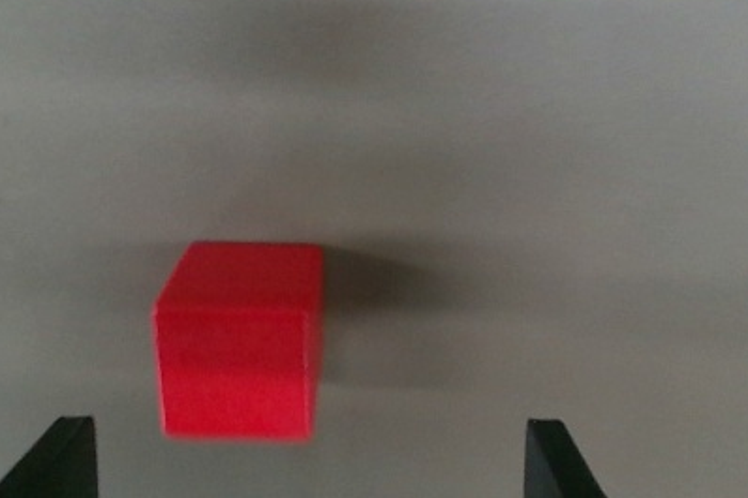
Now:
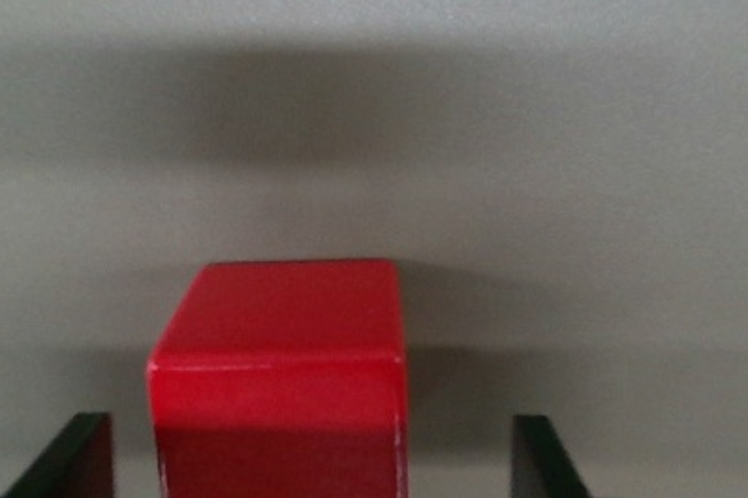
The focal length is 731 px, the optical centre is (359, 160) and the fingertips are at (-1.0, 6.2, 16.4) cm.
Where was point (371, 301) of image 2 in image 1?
[304, 276]
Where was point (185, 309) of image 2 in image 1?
[176, 274]
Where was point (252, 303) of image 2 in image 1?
[222, 267]
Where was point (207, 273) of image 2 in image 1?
[194, 248]
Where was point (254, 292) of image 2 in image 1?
[224, 259]
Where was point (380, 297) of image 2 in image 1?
[311, 273]
